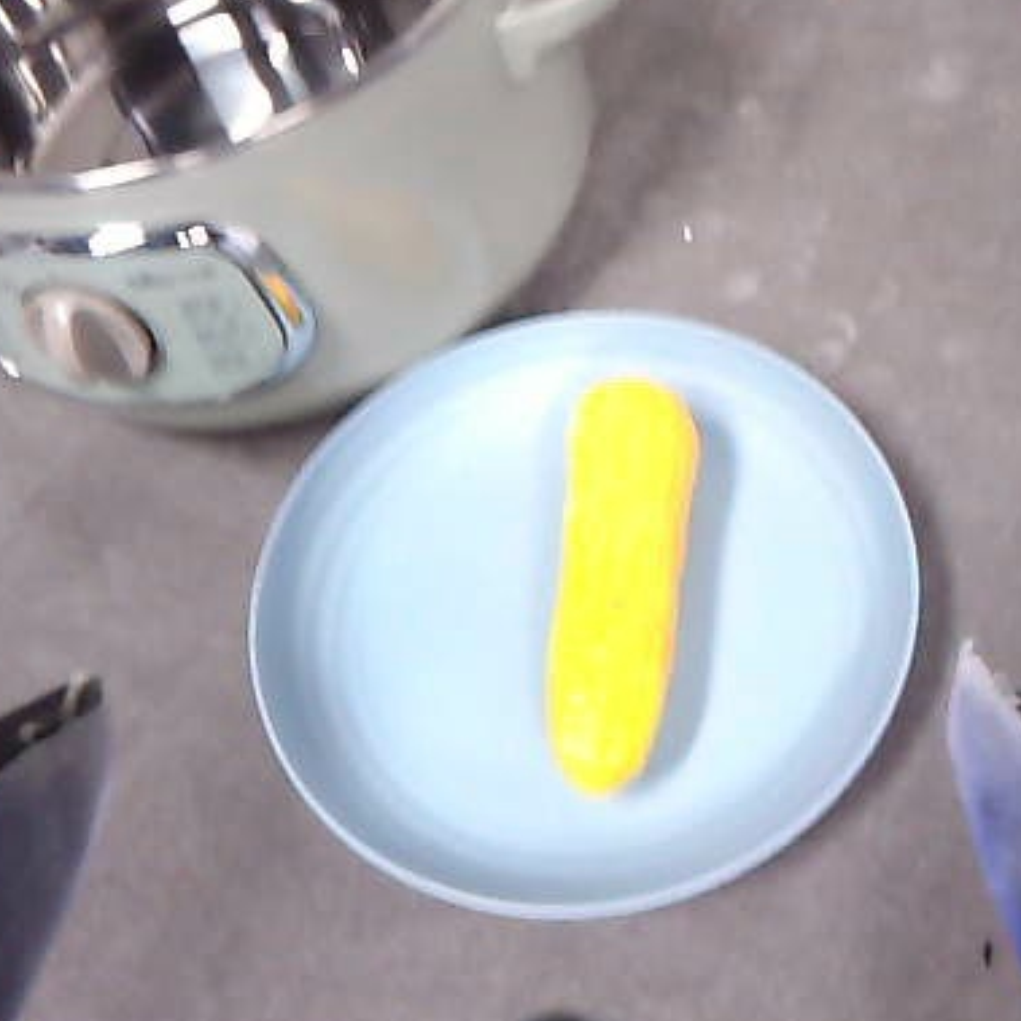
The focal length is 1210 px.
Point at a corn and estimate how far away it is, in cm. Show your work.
Pixel: (620, 577)
Edge pixels: (601, 796), (639, 378)
Span in pixels = √((639 − 601)² + (796 − 378)²) = 420 px
Actual span ≈ 12.8 cm
Distance = focal length × actual span ÷ span in pixels = 1210 × 12.8 ÷ 420 = 36.9 cm
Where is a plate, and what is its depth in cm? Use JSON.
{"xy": [424, 639], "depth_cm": 38.0}
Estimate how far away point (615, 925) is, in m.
0.328
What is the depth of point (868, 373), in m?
0.411
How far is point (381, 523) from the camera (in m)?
0.405
